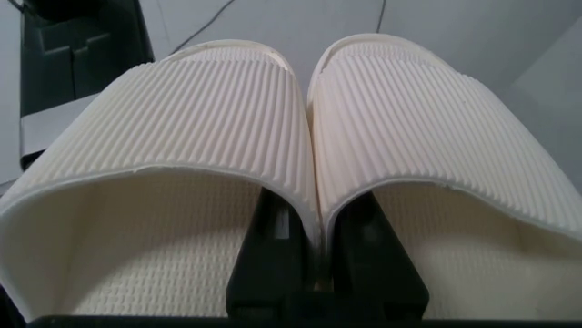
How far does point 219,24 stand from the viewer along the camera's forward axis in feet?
2.951

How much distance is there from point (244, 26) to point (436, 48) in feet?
2.023

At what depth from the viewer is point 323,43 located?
0.819 m

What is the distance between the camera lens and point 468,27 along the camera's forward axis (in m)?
0.349

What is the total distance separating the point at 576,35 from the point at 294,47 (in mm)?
652

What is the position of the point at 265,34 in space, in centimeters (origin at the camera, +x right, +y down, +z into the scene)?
(-6.7, -36.9, 84.7)

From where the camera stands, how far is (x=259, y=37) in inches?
33.36

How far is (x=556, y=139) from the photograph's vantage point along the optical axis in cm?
28.8

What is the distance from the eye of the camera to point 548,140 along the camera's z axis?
0.295 meters

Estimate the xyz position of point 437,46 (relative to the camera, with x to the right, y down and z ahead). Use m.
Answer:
(0.208, -0.163, 0.414)

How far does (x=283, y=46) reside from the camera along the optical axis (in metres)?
0.825

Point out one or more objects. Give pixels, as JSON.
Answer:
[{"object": "cream slippers", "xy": [182, 118]}]

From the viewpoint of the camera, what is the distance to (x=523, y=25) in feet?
0.930
